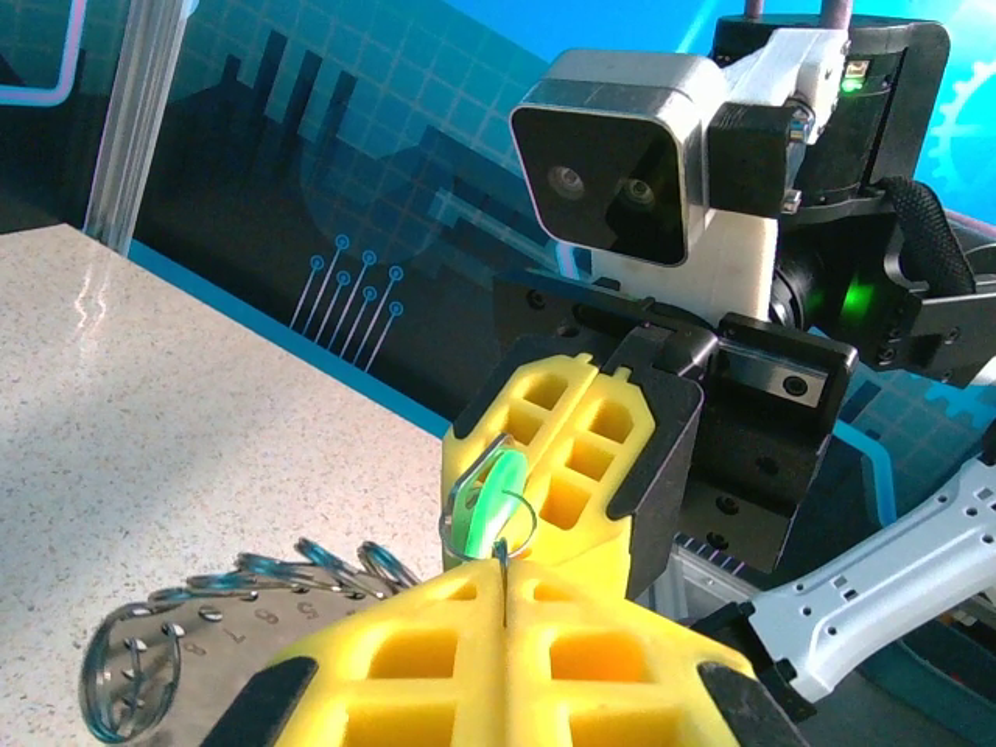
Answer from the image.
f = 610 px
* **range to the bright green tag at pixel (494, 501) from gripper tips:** 1.1 in
